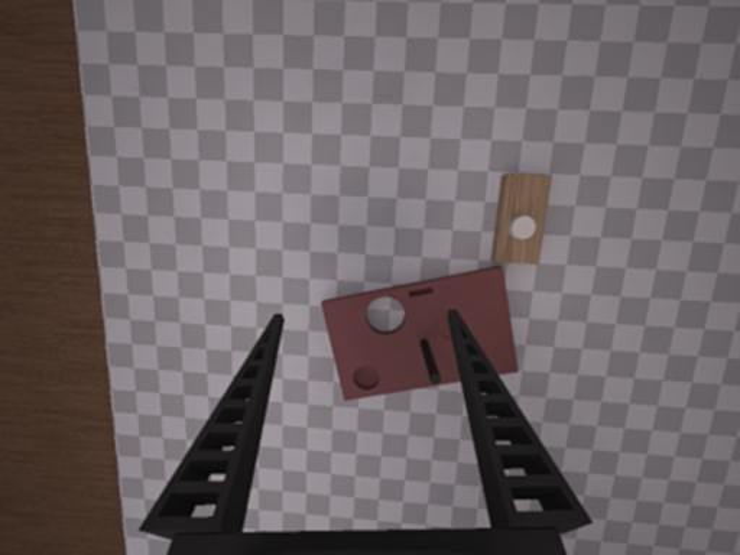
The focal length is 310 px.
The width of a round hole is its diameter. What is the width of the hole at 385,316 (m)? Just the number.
0.036

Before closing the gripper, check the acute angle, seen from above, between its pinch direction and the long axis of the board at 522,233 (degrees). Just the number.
85

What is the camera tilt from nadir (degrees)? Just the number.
10

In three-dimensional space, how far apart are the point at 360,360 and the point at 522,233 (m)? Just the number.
0.178

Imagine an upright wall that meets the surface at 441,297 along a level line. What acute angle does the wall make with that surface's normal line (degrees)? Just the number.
0

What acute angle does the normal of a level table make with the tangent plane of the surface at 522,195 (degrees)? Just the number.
90

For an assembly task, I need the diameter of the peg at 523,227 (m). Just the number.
0.018

